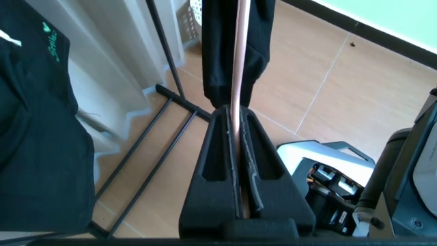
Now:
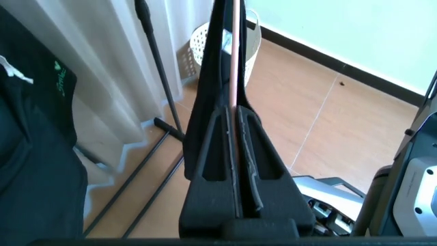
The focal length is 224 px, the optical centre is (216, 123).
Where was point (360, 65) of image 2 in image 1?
[375, 23]
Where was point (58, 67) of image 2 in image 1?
[47, 29]
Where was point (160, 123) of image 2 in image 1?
[162, 89]
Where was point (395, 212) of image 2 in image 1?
[415, 176]
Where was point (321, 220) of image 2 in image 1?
[324, 182]
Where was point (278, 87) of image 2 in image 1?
[285, 49]
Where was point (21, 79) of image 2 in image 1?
[8, 41]
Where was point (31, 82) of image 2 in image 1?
[19, 44]
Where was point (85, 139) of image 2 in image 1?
[86, 107]
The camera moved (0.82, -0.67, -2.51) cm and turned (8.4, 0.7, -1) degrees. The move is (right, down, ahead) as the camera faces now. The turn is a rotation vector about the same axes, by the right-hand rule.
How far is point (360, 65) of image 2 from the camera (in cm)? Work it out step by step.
Match in image 1: (375, 23)
Lens distortion: small
Without the rotation = (375, 23) rotated by (-8.4, -0.7, 1) degrees = (364, 63)
Disparity in x = 364 - 360 = 4 px, too small to triangulate
Depth by eye ≈ 145.3 cm
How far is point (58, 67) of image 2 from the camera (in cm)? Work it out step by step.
Match in image 1: (47, 29)
Lens distortion: small
Without the rotation = (47, 29) rotated by (-8.4, -0.7, 1) degrees = (52, 62)
Disparity in x = 52 - 58 = -6 px, too small to triangulate
Depth by eye ≈ 63.5 cm
